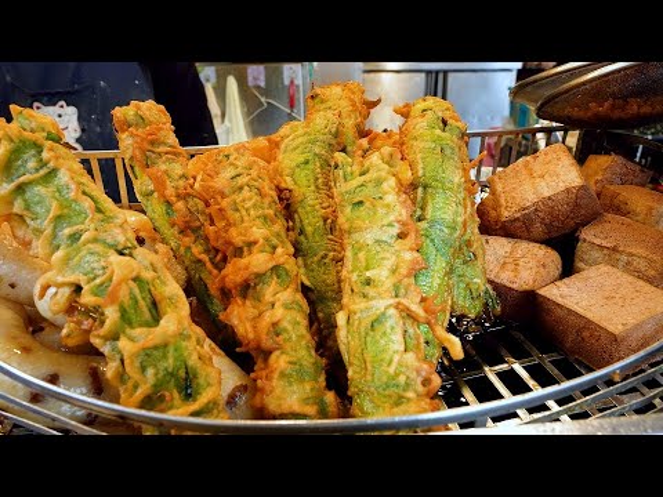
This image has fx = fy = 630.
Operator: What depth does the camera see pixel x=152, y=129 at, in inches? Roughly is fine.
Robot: 15 in
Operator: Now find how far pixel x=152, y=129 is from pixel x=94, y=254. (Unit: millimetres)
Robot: 99 mm
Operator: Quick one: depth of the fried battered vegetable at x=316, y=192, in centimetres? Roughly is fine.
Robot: 37 cm
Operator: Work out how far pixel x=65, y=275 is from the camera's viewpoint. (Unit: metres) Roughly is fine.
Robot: 0.30 m
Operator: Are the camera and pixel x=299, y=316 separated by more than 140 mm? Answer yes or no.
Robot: yes
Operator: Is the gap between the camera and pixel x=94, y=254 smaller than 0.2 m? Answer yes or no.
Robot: no
